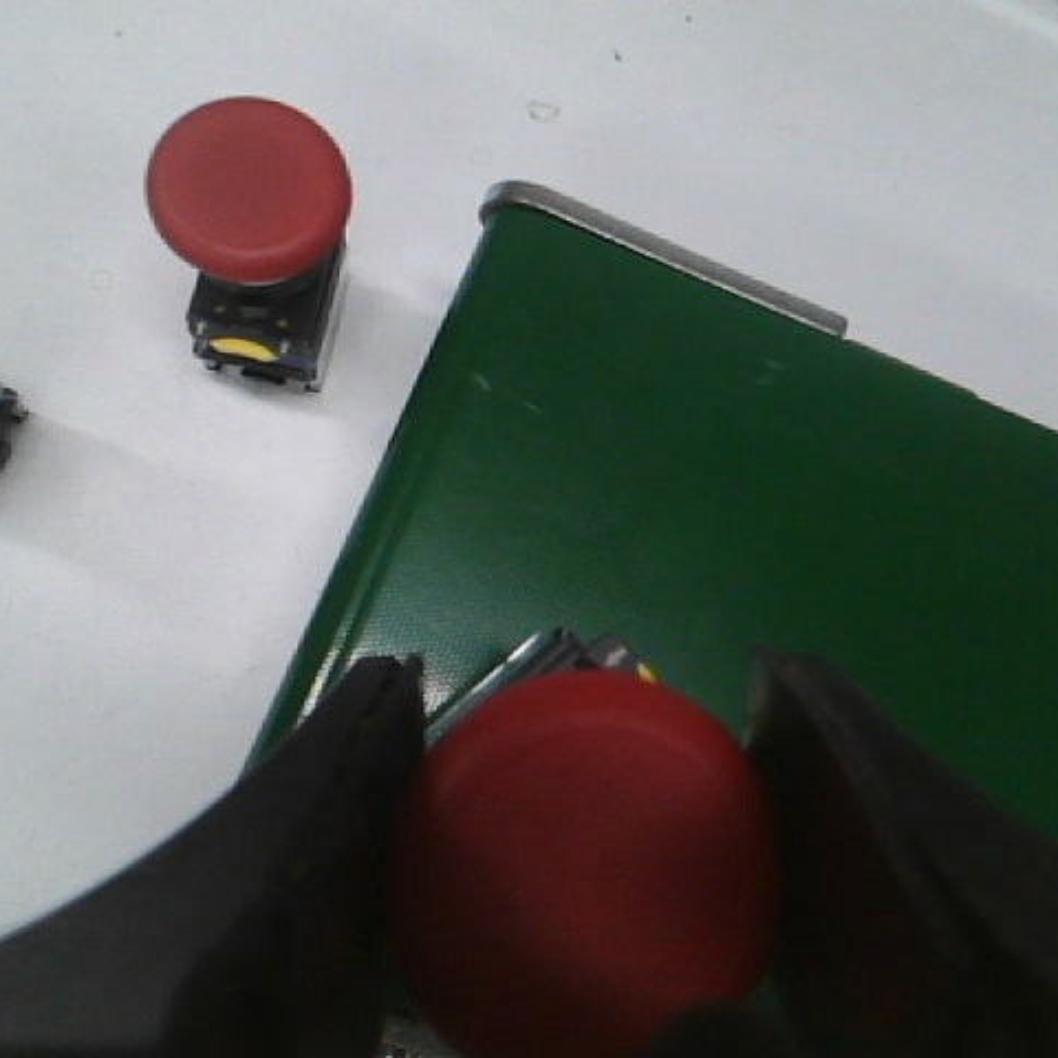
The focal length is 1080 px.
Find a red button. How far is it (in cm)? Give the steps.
Pixel: (591, 849)
Edges: (397, 843), (772, 843)
Apparent size = 772 - 397 = 375 px
Physical size ≈ 3.6 cm
Distance = focal length × physical size / apparent size = 1080 × 3.6 / 375 = 10.4 cm
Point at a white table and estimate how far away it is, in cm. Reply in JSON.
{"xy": [73, 640], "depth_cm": 25.6}
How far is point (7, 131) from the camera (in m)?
0.282
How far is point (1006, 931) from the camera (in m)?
0.070
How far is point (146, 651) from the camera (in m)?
0.258
